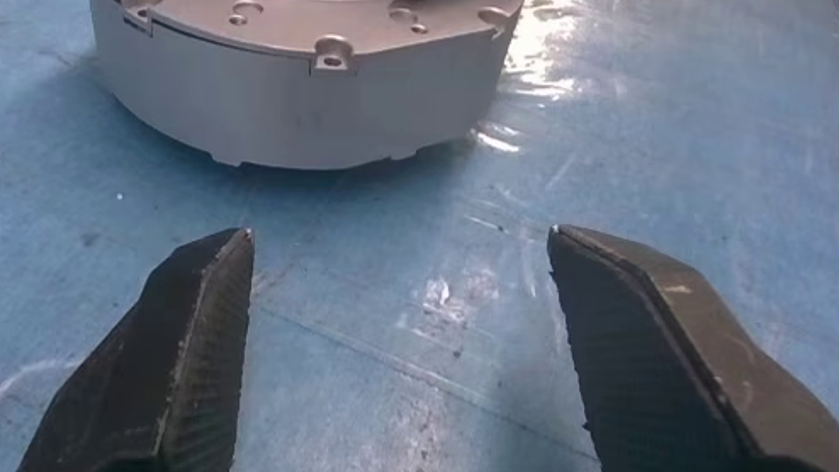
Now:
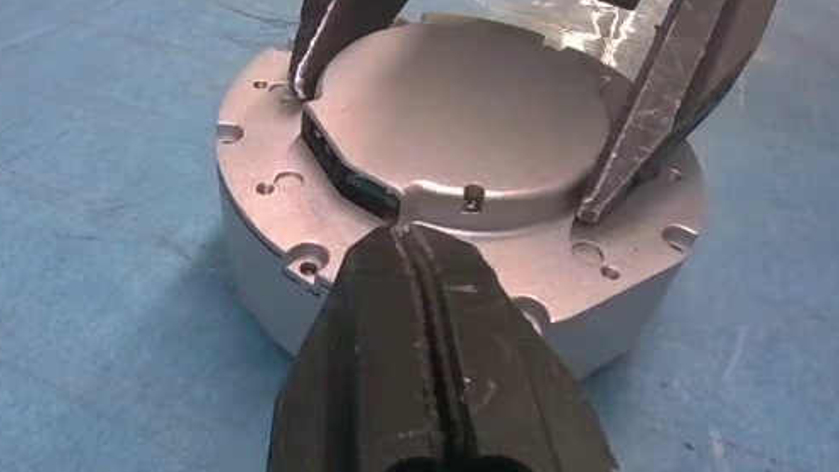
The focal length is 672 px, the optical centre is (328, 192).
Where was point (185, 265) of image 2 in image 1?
[63, 69]
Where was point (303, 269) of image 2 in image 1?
[141, 13]
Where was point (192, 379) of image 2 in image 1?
[52, 148]
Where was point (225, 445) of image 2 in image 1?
[73, 196]
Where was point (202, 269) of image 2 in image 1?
[79, 70]
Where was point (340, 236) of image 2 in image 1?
out of view
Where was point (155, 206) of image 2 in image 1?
[42, 22]
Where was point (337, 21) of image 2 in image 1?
out of view
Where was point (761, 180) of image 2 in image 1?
[619, 56]
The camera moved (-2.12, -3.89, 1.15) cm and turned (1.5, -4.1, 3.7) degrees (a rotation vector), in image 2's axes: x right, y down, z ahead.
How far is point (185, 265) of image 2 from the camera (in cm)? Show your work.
Match in image 1: (63, 69)
Lens distortion: small
Corrected for the turn = (63, 69) rotated by (-1.5, 4.1, -3.7) degrees = (112, 105)
Shift in y = 105 - 265 = -160 px
Pixels from centre = 105 - 192 = -87 px
Depth = (focal length · move down - pixels from centre · move ahead) / shift = (672 · (-3.89) - (-87) · 1.15) / (-160) = (-2614.08 - (-100.05)) / (-160) = -2514.03 / (-160) = 15.7 cm
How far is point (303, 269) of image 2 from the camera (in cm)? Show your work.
Match in image 1: (141, 13)
Lens distortion: small
Corrected for the turn = (141, 13) rotated by (-1.5, 4.1, -3.7) degrees = (183, 45)
Shift in y = 45 - 269 = -224 px
Pixels from centre = 45 - 192 = -147 px
Depth = (focal length · move down - pixels from centre · move ahead) / shift = (672 · (-3.89) - (-147) · 1.15) / (-224) = (-2614.08 - (-169.05)) / (-224) = -2445.03 / (-224) = 10.9 cm
